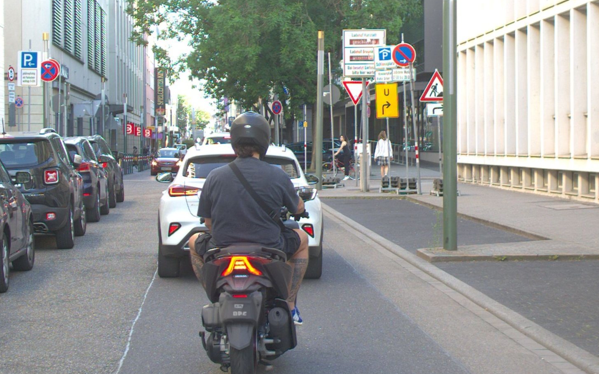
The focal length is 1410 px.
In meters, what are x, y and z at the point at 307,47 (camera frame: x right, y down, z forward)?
(0.34, -5.65, 57.57)

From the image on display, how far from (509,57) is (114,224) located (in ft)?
46.7

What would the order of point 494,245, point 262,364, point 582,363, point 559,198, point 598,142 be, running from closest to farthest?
point 262,364, point 582,363, point 494,245, point 598,142, point 559,198

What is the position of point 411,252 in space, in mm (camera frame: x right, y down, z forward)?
(1518, 888, 19216)

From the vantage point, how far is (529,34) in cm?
3364

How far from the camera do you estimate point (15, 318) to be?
12.3 meters

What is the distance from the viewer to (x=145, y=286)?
14.8 metres

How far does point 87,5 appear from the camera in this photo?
6874 cm

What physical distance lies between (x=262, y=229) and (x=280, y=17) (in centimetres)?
4654

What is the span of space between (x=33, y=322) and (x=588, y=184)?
64.7 ft

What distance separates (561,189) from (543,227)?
9.43 m

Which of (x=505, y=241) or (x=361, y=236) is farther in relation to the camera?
(x=361, y=236)

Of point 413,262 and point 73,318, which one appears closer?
point 73,318

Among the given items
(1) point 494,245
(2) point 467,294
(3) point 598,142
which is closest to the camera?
(2) point 467,294

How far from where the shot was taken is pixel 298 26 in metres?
54.7

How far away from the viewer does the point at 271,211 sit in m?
8.76

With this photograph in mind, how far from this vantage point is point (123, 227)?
24.2m

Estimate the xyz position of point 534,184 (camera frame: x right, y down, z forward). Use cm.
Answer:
(566, -5, 3418)

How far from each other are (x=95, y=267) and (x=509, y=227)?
8.70 metres

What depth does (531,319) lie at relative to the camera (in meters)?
12.3

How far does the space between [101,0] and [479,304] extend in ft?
207

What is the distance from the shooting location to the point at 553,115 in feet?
106
